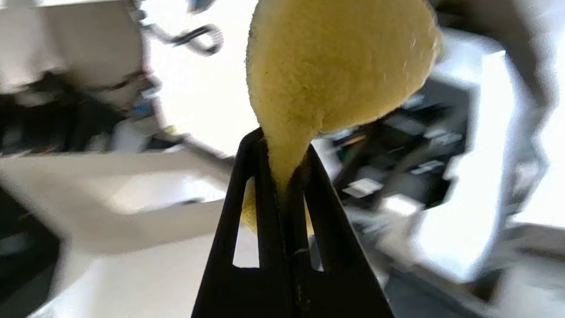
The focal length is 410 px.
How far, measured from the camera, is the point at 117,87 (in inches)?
75.17

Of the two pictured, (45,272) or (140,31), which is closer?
(45,272)

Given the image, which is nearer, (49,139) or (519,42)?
(49,139)

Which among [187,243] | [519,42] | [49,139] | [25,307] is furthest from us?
[519,42]

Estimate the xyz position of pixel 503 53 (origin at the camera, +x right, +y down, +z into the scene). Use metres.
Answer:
(0.405, -0.196, 0.812)

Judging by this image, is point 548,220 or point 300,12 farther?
point 548,220

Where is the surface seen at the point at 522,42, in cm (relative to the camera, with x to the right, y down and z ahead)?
(45.5, -22.3, 84.5)

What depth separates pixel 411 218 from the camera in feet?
3.480

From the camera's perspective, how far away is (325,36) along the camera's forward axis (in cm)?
10.8

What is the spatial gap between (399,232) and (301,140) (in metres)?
1.034

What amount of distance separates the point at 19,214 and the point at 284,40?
0.709ft

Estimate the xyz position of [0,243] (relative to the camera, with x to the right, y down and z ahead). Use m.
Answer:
(-0.167, 0.050, 0.226)

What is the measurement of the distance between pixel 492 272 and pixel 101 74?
5.939 feet

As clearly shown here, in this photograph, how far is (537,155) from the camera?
868 mm

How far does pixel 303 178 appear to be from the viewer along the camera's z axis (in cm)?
10.6

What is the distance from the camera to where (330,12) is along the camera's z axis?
108 mm

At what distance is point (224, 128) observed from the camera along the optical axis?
159.4 cm

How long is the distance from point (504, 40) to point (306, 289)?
2.896 feet

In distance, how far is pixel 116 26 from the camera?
1814 millimetres

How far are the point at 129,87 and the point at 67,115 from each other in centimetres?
138.5

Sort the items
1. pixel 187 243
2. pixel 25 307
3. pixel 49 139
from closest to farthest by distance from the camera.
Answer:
pixel 25 307
pixel 187 243
pixel 49 139

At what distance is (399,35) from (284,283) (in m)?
0.072

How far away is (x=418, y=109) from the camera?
93.7 cm
